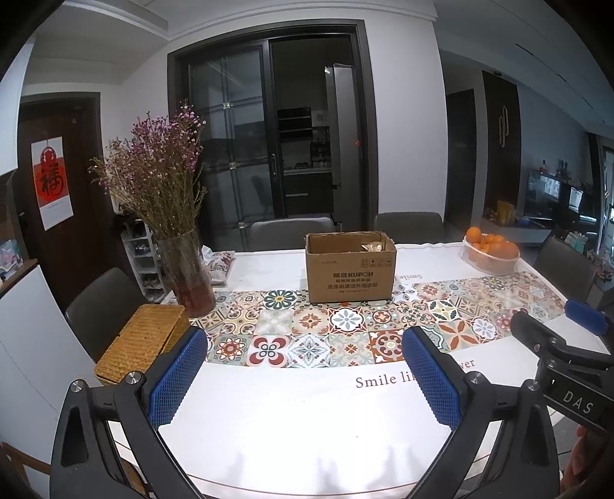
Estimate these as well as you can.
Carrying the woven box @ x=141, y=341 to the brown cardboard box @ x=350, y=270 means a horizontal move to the right in the frame.
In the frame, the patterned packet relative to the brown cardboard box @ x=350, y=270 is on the left.
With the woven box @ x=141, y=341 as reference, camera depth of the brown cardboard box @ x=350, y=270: farther.
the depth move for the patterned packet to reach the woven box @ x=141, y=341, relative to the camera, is closer
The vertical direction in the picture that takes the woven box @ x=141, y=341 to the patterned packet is up.
